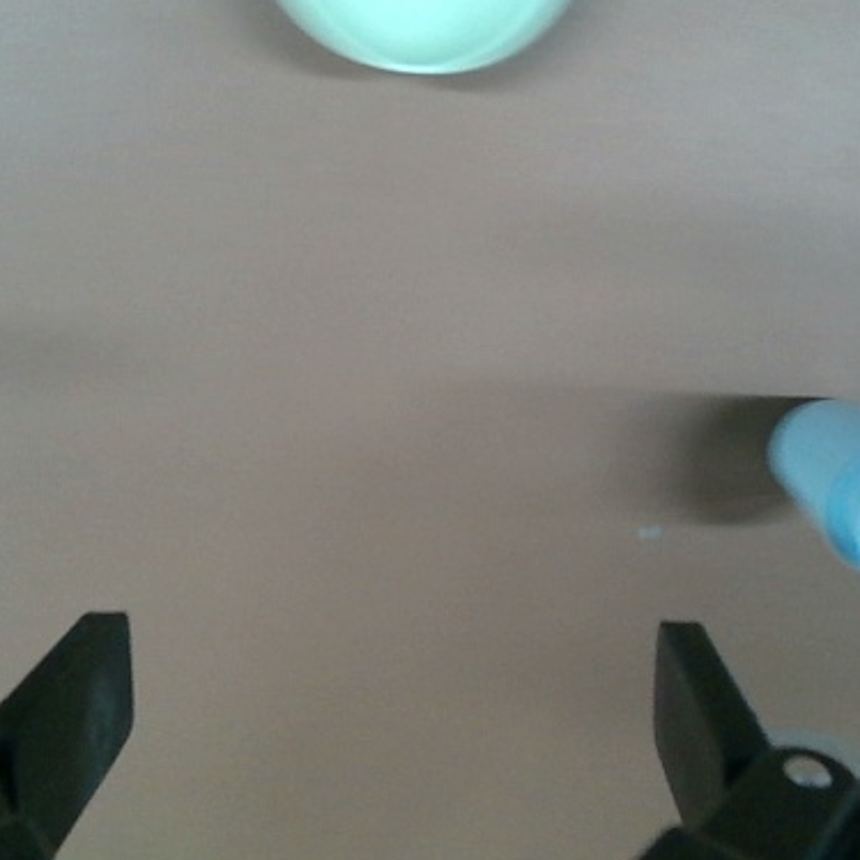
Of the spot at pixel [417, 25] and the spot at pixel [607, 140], the spot at pixel [607, 140] is lower.
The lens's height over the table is 45.0 centimetres.
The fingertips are 30.5 centimetres off the table.
